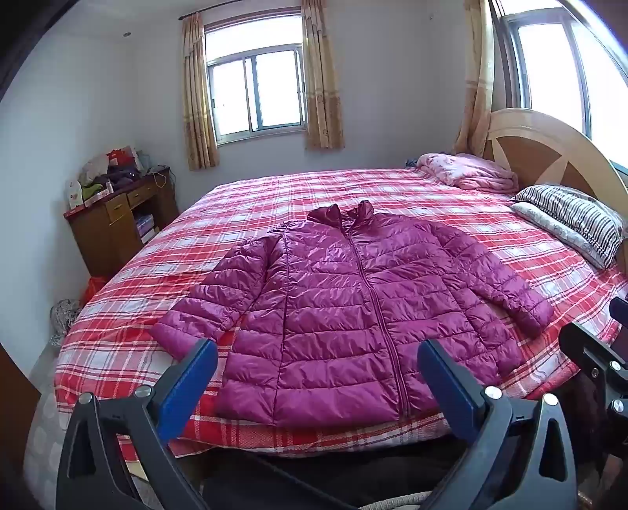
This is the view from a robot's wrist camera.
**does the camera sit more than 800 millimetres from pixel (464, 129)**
Yes

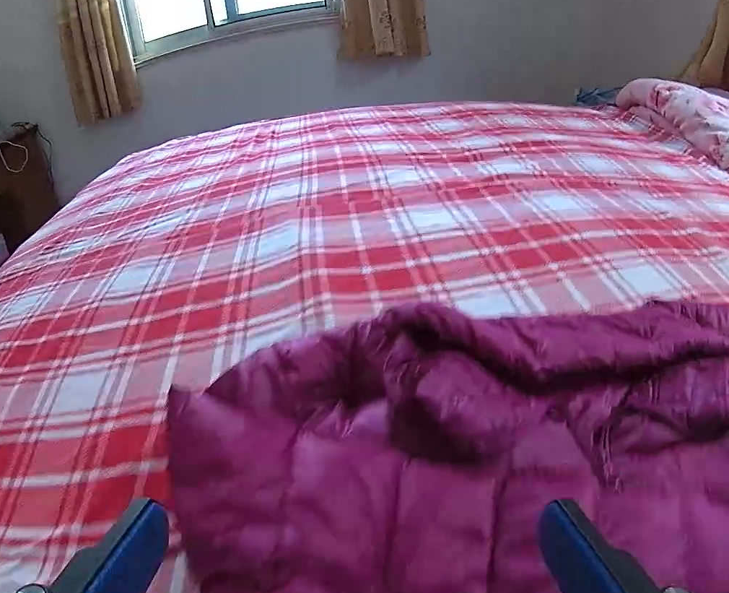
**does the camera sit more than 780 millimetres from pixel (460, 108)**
Yes

